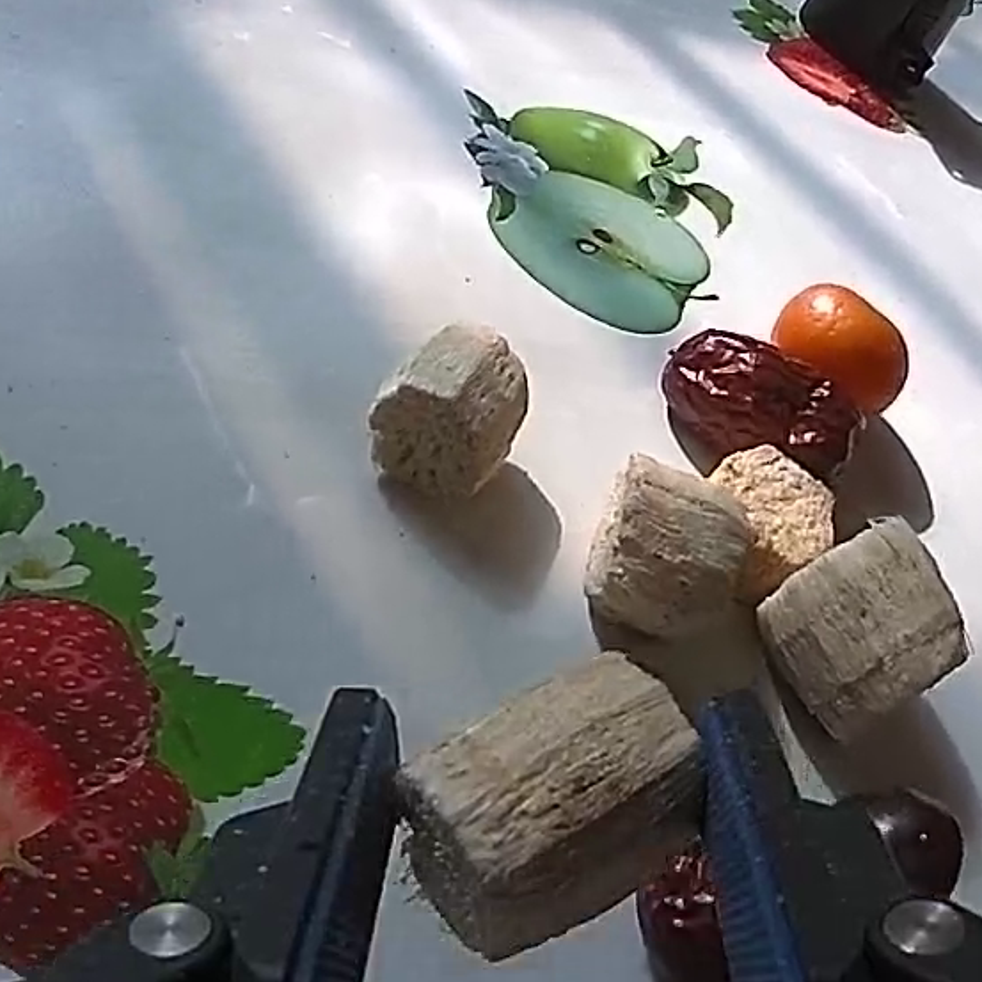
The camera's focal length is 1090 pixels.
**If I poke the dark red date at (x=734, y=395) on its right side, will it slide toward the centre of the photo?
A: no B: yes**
B

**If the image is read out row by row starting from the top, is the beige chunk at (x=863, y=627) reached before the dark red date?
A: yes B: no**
B

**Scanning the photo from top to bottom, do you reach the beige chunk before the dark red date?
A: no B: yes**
A

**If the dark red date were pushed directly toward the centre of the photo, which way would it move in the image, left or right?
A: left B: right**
A

